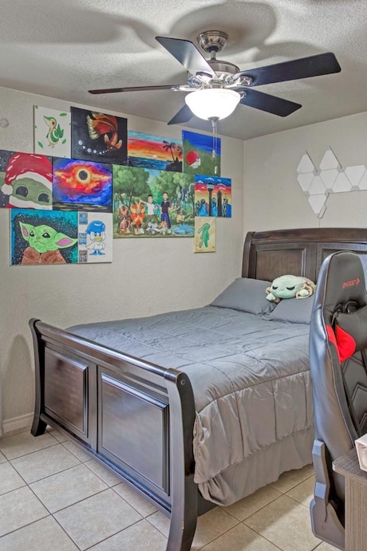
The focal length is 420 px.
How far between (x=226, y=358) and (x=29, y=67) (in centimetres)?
222

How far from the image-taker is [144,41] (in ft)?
7.56

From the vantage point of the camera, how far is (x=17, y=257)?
3175mm

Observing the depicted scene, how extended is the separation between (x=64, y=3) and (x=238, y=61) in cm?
112

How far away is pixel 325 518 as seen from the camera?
1.39 m

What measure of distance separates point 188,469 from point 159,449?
0.76 ft

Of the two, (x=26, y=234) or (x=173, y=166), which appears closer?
(x=26, y=234)

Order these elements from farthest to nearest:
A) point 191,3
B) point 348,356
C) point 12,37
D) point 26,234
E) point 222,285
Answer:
1. point 222,285
2. point 26,234
3. point 12,37
4. point 191,3
5. point 348,356

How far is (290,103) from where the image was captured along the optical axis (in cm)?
252

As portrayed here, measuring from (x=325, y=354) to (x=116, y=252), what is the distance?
2.64 metres

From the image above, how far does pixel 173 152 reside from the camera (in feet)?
13.3

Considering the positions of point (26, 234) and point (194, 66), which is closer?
point (194, 66)

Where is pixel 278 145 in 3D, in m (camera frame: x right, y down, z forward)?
(1.01, -1.37, 4.30)

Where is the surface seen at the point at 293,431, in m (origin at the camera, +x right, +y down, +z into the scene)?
(0.62, 0.88, 2.40)

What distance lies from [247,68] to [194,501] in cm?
250

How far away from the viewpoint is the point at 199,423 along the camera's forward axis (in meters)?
1.95

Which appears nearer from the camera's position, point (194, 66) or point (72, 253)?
point (194, 66)

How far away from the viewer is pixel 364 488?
3.40 ft

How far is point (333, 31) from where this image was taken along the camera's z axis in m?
2.17

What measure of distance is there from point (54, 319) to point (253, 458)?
1.92 metres

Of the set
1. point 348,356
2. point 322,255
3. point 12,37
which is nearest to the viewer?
point 348,356

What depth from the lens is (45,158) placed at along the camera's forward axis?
10.7 ft

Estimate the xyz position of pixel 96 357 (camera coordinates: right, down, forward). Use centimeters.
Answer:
(-51, 48, 252)
